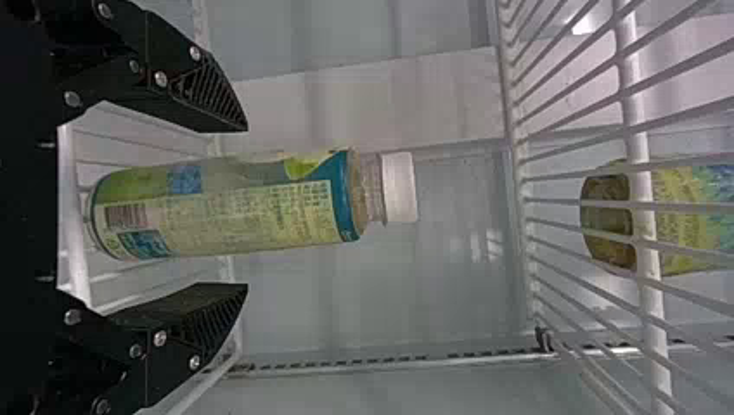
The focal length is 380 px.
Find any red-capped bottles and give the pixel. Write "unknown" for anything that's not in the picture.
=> unknown
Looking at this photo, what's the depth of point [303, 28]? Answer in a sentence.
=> The distance from the camera to point [303, 28] comes out to 36.6 centimeters.
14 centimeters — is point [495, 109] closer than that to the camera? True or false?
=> false
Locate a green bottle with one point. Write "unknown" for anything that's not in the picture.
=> [215, 211]
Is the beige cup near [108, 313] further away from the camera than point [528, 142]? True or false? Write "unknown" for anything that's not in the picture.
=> unknown
